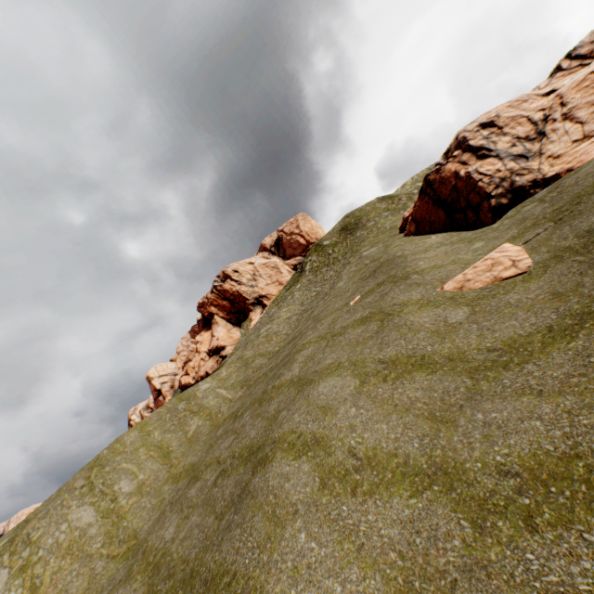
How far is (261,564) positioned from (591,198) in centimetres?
1357

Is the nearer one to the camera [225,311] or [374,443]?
[374,443]

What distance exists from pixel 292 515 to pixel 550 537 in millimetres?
4480

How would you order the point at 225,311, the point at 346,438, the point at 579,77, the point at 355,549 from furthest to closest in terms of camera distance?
the point at 225,311 > the point at 579,77 > the point at 346,438 > the point at 355,549

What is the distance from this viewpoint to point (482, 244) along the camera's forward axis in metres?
13.4

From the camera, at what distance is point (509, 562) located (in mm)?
3855

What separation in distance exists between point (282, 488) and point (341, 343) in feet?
21.4

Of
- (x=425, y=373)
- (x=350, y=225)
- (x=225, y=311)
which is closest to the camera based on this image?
(x=425, y=373)

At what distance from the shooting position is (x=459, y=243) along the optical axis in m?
15.3

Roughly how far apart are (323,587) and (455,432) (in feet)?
12.1

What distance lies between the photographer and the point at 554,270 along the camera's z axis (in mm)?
8133

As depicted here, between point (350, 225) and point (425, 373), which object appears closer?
point (425, 373)

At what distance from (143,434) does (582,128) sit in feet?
93.8

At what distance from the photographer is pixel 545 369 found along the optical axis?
587 centimetres

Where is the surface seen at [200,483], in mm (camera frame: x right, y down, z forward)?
(-3848, 7455, 11898)

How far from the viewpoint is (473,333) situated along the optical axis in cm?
838

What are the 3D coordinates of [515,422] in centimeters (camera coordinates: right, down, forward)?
(396, 228, 539)

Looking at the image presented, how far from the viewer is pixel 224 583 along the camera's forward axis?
602 cm

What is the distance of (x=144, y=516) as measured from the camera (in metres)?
13.3

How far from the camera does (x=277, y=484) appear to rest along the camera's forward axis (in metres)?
7.37

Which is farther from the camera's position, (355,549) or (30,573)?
(30,573)

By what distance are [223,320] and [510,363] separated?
45.8m

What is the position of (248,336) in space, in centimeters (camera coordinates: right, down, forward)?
(-620, 502, 3778)
